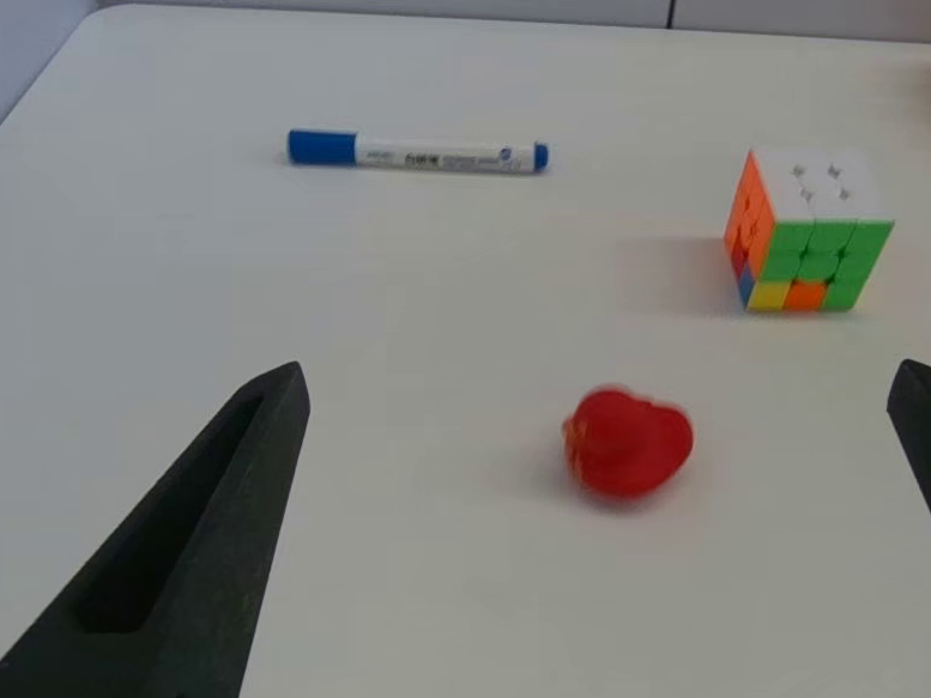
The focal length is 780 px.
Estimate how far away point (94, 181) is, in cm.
41.8
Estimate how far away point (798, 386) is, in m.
0.350
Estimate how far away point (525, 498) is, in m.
0.308
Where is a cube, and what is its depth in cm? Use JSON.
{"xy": [808, 226], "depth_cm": 33.8}
